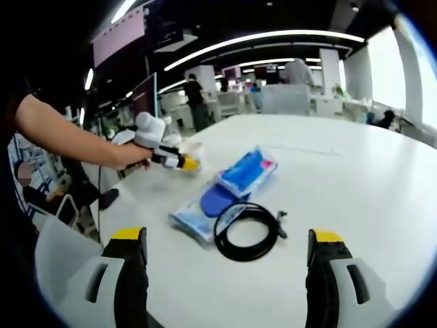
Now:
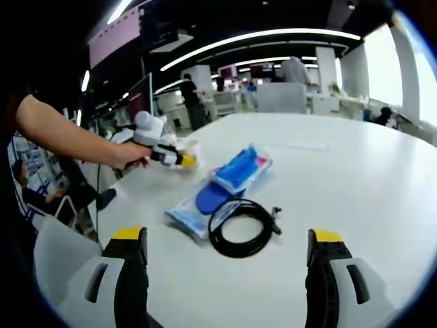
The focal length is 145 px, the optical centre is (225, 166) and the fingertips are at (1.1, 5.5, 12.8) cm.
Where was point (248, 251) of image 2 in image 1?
[253, 254]
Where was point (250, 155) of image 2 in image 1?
[256, 158]
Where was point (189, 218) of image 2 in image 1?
[194, 220]
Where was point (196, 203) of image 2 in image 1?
[202, 205]
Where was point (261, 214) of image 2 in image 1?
[266, 218]
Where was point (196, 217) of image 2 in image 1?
[202, 220]
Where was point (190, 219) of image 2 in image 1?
[195, 221]
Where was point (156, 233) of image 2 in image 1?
[160, 235]
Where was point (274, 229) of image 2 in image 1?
[279, 233]
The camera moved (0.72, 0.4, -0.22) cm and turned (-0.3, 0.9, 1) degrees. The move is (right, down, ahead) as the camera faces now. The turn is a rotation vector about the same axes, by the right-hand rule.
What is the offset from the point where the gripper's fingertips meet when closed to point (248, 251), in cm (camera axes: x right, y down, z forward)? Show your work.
In image 1: (253, 254)
Lens distortion: too large to triangulate
Depth by eye ≈ 18.6 cm
Right of the camera ≈ 3.4 cm
Down from the camera ≈ 12.5 cm
From the fingertips = (right, down, depth) − fingertips = (3.4, 12.5, 18.6) − (1.1, 5.5, 12.8) = (2.3, 7.0, 5.8) cm
Would closing now pinch that exact spot? no
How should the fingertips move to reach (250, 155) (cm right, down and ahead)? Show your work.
In image 1: (256, 158)
Lens distortion: small
Corrected for the turn = (256, 158) rotated by (0.3, -0.9, -1) degrees = (253, 157)
Shift in x = 253 − 250 = 3 px, too small to triangulate
Depth by eye ≈ 34.6 cm
Right of the camera ≈ 6.3 cm
Down from the camera ≈ -2.6 cm
From the fingertips = (right, down, depth) − fingertips = (6.3, -2.6, 34.6) − (1.1, 5.5, 12.8) = (5.2, -8.1, 21.8) cm
Would closing now pinch that exact spot? no
